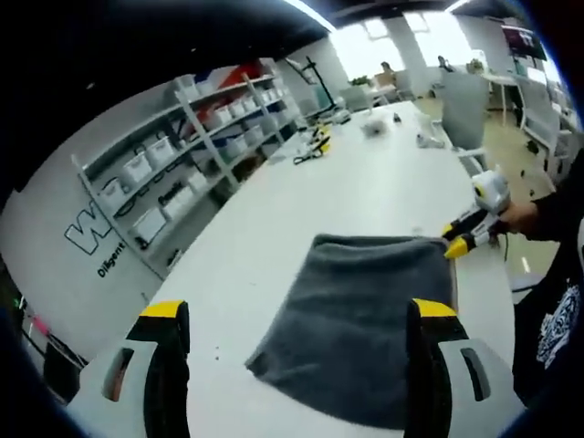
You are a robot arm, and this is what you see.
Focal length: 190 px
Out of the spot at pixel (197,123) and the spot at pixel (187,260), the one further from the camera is the spot at pixel (197,123).
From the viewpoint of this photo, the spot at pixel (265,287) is 462 mm away.
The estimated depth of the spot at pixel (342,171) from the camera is 747 mm.
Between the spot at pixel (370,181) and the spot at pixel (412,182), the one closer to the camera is the spot at pixel (412,182).
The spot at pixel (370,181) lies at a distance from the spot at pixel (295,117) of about 4383 mm.
